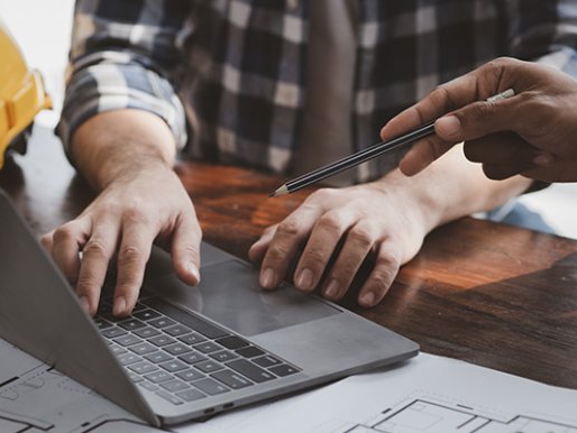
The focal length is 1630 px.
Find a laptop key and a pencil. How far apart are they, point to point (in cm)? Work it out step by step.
Laptop key: pixel (186, 318), depth ~ 93.1 cm
Pencil: pixel (365, 154), depth ~ 97.7 cm
Difference across the image ~ 14.3 cm
Depth difference = 97.7 - 93.1 = 4.6 cm
Distance = sqrt(difference across the image**2 + depth difference**2) = sqrt(14.3**2 + 4.6**2) = 15.0 cm
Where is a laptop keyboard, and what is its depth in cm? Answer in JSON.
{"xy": [185, 353], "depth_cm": 88.4}
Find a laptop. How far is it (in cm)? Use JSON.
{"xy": [47, 315], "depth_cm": 82.7}
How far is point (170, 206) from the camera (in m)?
1.032
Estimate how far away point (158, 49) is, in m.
1.365
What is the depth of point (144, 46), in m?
1.348
